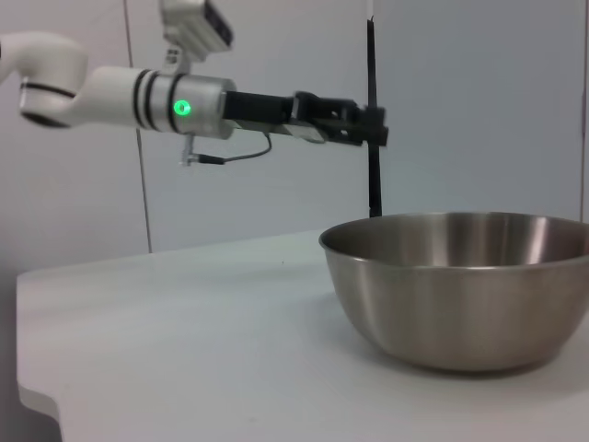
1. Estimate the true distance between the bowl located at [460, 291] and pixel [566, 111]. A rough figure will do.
0.41 m.
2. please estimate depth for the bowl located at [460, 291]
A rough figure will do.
0.35 m.
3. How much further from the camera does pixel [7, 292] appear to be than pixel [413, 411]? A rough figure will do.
0.41 m.
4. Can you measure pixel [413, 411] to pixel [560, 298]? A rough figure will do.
0.12 m.
